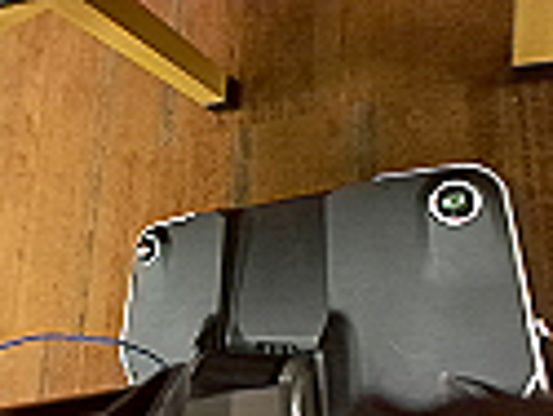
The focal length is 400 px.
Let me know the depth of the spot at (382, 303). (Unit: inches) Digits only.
19.9
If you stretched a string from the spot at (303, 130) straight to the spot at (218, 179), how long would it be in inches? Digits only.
10.3
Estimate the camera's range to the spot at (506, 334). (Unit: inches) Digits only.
17.3
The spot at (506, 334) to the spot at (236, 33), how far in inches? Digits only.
39.0
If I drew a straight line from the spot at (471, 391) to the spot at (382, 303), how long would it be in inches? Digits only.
5.2
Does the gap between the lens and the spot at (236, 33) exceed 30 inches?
yes
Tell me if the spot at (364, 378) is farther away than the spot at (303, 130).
no
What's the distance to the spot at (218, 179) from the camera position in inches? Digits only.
41.5
